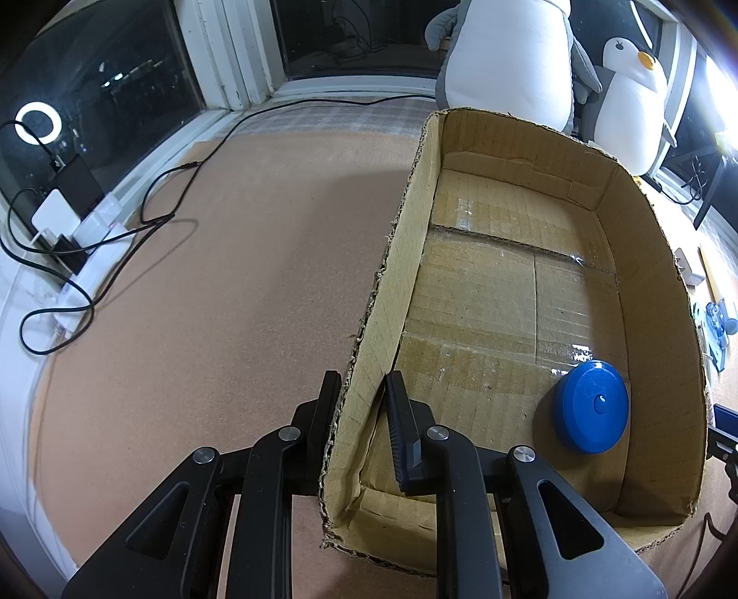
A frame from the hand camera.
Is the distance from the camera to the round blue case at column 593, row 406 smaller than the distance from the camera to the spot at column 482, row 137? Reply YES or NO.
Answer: YES
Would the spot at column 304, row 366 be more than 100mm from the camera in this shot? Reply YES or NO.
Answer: YES
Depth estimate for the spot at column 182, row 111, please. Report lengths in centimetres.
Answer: 32cm
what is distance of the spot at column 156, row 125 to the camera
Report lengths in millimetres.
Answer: 280mm
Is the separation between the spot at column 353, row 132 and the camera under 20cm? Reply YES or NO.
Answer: NO
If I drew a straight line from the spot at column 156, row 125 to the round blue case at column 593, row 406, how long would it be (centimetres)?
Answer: 57cm
